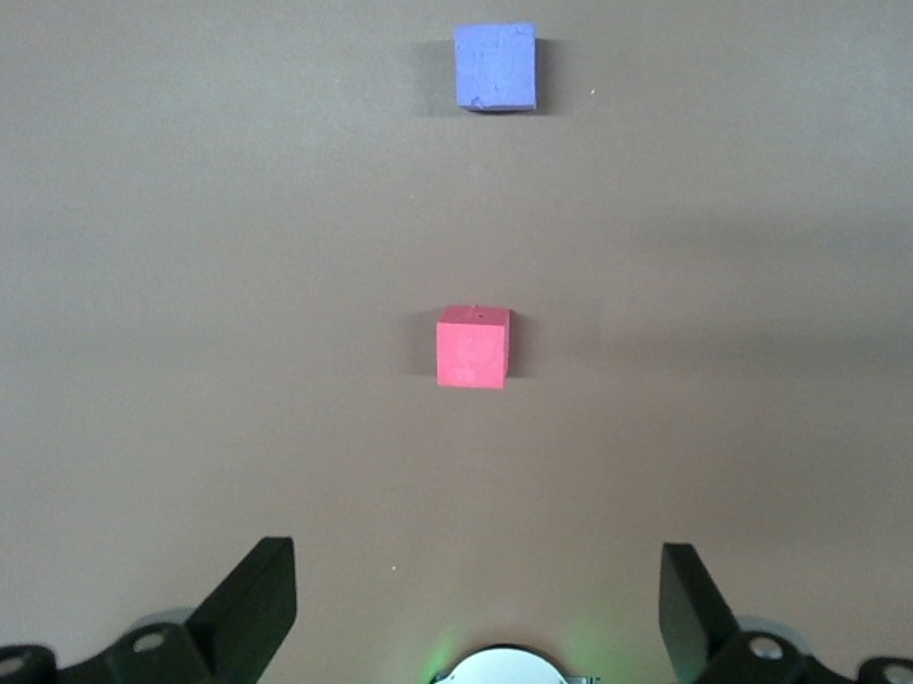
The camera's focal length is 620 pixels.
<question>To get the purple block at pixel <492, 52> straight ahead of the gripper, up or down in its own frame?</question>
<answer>up</answer>
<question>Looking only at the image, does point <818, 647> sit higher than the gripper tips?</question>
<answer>no</answer>
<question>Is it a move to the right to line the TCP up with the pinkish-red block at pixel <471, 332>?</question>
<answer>no</answer>
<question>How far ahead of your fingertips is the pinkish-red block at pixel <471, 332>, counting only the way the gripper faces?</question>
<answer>roughly 382 mm</answer>
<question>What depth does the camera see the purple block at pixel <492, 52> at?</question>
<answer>roughly 473 mm</answer>
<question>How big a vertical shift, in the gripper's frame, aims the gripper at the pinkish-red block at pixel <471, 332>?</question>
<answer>up: 38 mm</answer>
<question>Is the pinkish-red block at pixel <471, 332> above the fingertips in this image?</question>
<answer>yes</answer>
